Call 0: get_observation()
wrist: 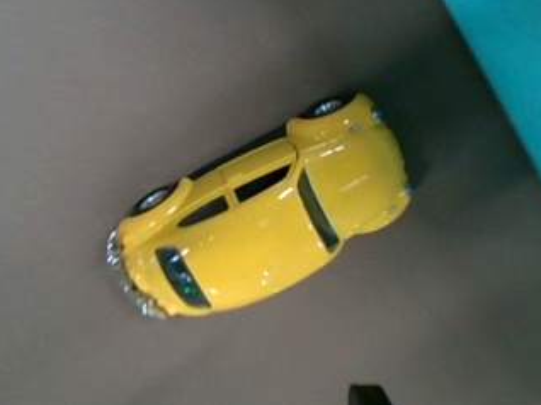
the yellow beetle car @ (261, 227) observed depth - 21 cm
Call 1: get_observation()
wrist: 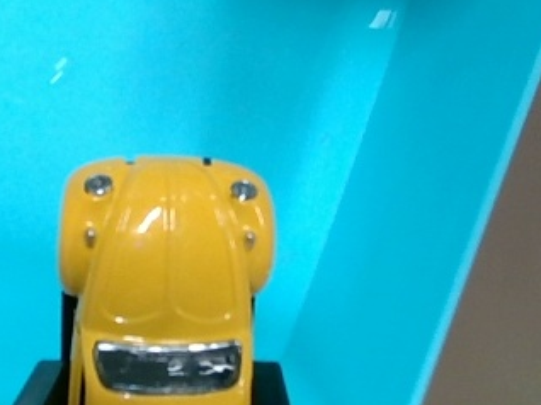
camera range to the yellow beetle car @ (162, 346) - 13 cm
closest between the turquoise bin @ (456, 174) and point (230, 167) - point (230, 167)
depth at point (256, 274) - 14 cm
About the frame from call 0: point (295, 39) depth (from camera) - 23 cm
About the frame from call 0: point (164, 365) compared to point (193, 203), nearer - point (193, 203)
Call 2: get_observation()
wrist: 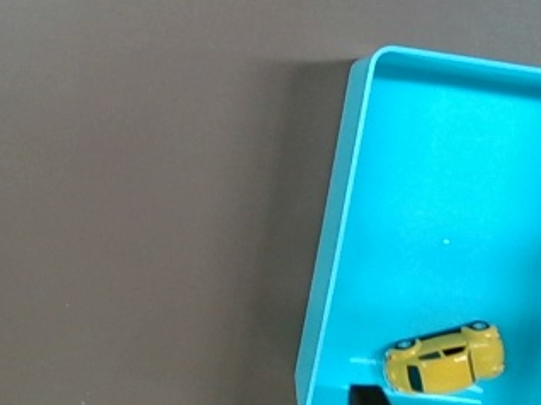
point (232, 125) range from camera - 56 cm
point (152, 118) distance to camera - 55 cm
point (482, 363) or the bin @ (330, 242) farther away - point (482, 363)
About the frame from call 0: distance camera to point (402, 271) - 27 cm
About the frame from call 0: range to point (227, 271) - 22 cm
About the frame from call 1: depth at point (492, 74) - 27 cm
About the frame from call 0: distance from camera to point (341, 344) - 27 cm
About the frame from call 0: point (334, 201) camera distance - 22 cm
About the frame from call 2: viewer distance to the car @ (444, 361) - 59 cm
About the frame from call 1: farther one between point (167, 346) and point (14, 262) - point (14, 262)
